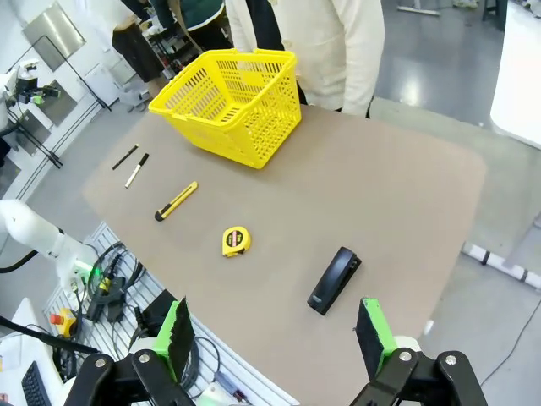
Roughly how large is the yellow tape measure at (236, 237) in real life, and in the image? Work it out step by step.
True size: about 6.0 cm
Opposite edges: (236, 227), (236, 255)
Size in pixels = 255 - 227 = 28 px
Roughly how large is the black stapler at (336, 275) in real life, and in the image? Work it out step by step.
True size: about 11.3 cm
Opposite edges: (314, 309), (352, 252)
Size in pixels = sqrt((352 - 314)^2 + (309 - 252)^2) = 69 px
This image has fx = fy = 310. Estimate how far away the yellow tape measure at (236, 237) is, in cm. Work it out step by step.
Distance = focal length * true size / size in pixels = 310 * 6.0 / 28 = 66.4 cm
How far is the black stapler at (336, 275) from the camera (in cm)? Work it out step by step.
Distance = focal length * true size / size in pixels = 310 * 11.3 / 69 = 50.8 cm
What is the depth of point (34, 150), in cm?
329.4
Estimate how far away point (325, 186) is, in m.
0.64
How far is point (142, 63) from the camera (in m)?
2.11
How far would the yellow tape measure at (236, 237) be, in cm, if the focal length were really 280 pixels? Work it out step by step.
Distance = focal length * true size / size in pixels = 280 * 6.0 / 28 = 60.0 cm
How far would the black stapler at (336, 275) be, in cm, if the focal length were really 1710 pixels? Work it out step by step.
Distance = focal length * true size / size in pixels = 1710 * 11.3 / 69 = 280.0 cm
